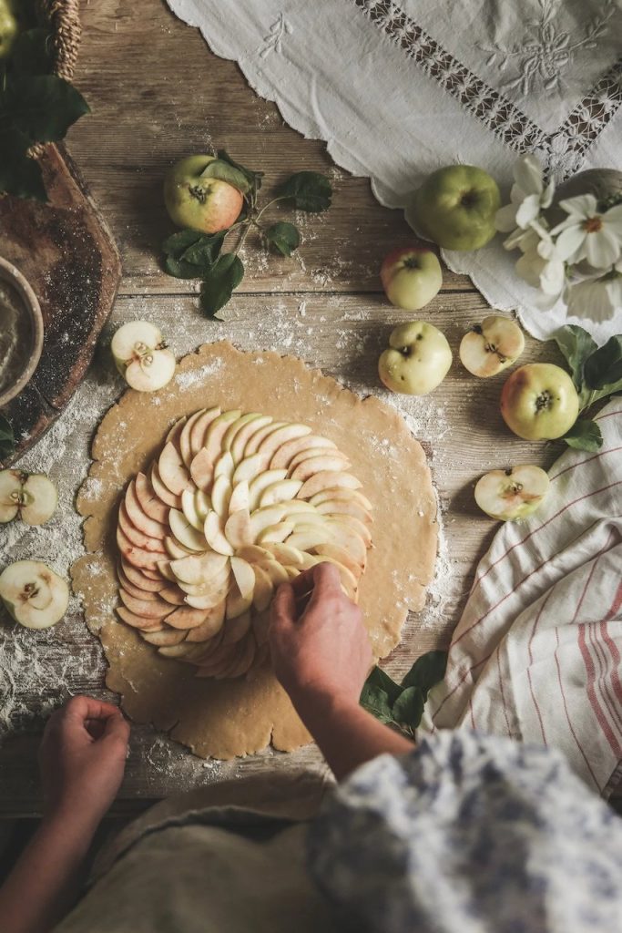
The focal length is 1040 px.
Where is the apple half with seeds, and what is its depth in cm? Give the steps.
Location: (143, 356)
Opposite edges: (125, 323), (159, 388)
Size in the image = √((159 - 125)² + (388 - 323)²) = 73 px
Actual size ≈ 6.1 cm
Depth = focal length × actual size / size in the image = 1040 × 6.1 / 73 = 86.9 cm
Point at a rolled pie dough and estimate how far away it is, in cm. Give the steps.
Location: (380, 583)
Opposite edges: (158, 726), (329, 379)
Size in the image = √((329 - 158)² + (726 - 379)²) = 387 px
Actual size ≈ 32.9 cm
Depth = focal length × actual size / size in the image = 1040 × 32.9 / 387 = 88.4 cm
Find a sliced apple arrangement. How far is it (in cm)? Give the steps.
Location: (232, 535)
Opposite edges: (143, 637), (320, 435)
Size in the image = √((320 - 143)² + (637 - 435)²) = 269 px
Actual size ≈ 22.2 cm
Depth = focal length × actual size / size in the image = 1040 × 22.2 / 269 = 85.8 cm
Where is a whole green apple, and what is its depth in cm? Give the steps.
Location: (457, 207)
Opposite edges: (418, 230), (496, 184)
Size in the image = √((496 - 418)² + (230 - 184)²) = 91 px
Actual size ≈ 7.3 cm
Depth = focal length × actual size / size in the image = 1040 × 7.3 / 91 = 83.4 cm
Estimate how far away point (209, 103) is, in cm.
88.8
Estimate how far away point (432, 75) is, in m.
0.861
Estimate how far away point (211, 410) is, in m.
0.882
